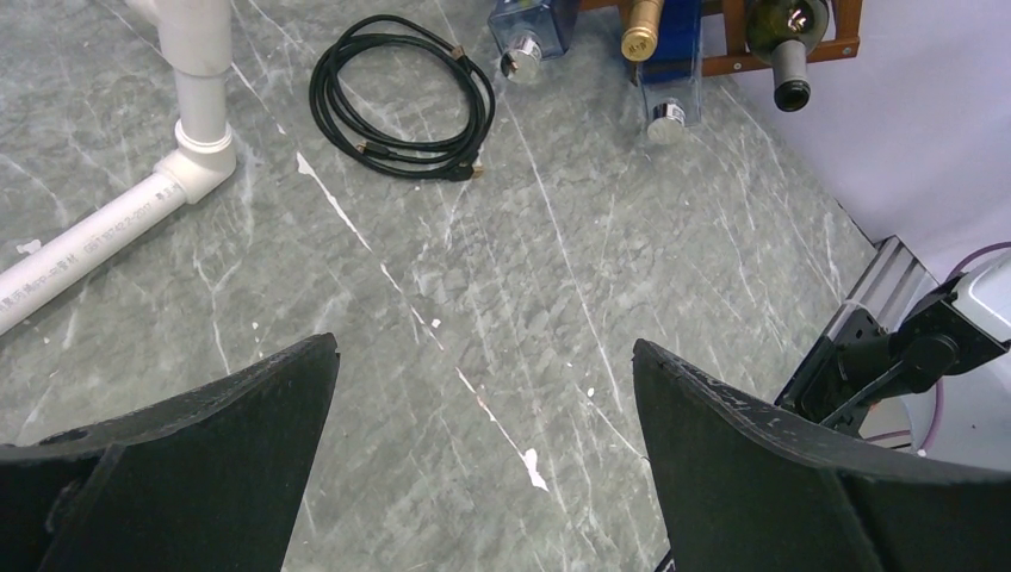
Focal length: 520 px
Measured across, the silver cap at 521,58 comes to 3 centimetres.
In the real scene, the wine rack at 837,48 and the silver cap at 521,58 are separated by 35 centimetres, point to point.
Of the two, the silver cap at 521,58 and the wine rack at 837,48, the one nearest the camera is the silver cap.
